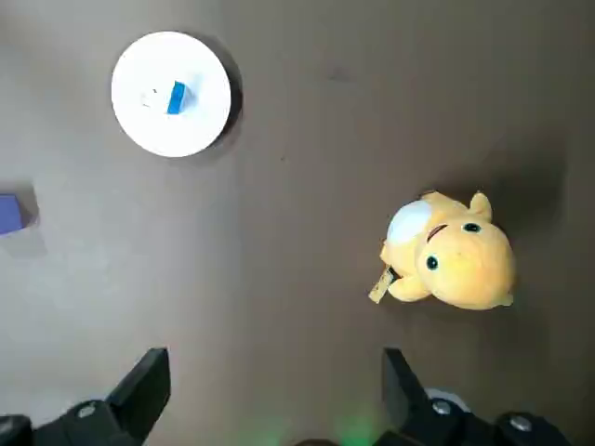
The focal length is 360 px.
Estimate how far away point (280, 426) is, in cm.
68.7
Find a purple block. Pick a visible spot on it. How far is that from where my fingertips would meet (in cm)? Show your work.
Where the fingertips would meet: pixel (279, 350), depth ≈ 15.6 cm
Purple block: pixel (11, 222), depth ≈ 58.4 cm
Forward = object depth - fingertip depth = 58.4 - 15.6 = 42.8 cm
Right of the fingertips ≈ -46.1 cm
Down from the fingertips ≈ -5.8 cm
Distance = sqrt(forward^2 + right^2 + down^2) = sqrt(42.8^2 + (-46.1)^2 + (-5.8)^2) = 63.2 cm
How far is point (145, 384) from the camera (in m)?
0.12
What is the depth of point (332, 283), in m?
0.63
